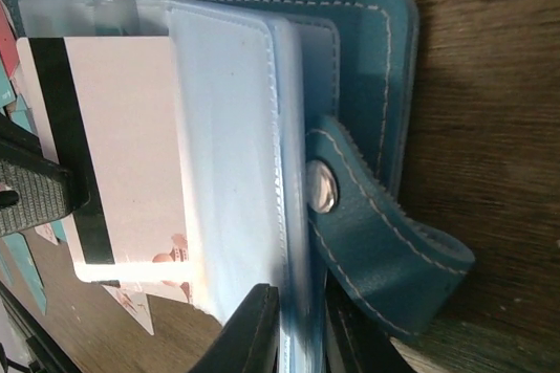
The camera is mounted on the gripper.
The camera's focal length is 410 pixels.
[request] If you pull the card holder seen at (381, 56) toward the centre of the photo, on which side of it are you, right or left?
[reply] left
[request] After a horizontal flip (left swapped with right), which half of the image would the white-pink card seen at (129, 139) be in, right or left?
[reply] right
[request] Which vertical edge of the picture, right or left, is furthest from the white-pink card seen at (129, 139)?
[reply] right
